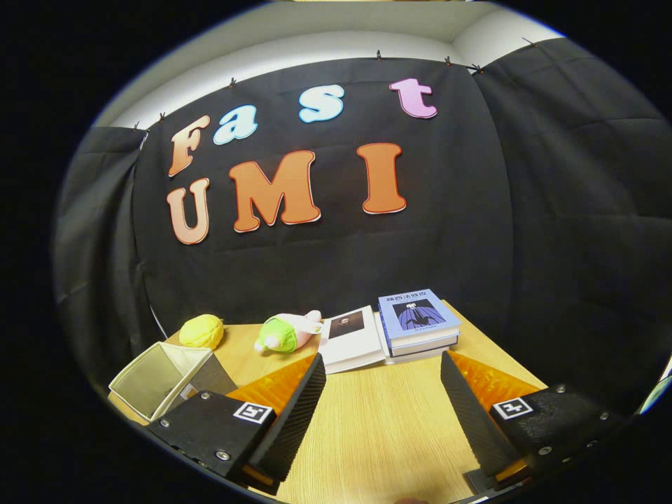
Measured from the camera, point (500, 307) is 782 mm away.
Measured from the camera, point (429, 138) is 742 mm away.
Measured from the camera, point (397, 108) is 736 mm away.
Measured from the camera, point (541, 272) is 587 mm away.
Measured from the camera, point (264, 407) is 73 mm away.
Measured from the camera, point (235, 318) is 920 mm away.
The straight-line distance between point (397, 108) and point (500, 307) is 1075 mm.
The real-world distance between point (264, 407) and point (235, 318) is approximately 983 mm.
